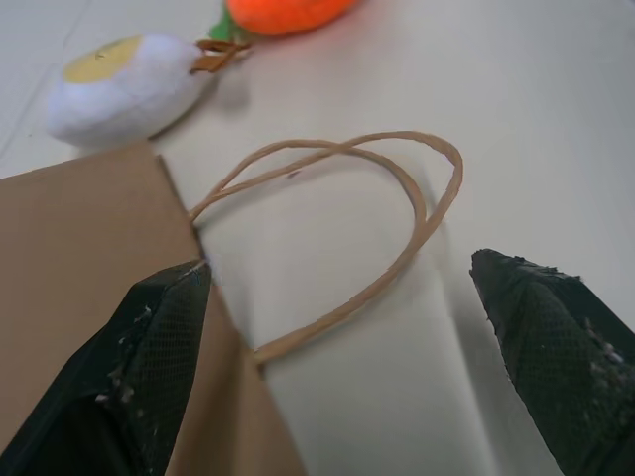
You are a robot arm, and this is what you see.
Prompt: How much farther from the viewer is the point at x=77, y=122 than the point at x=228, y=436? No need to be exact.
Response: 4 in.

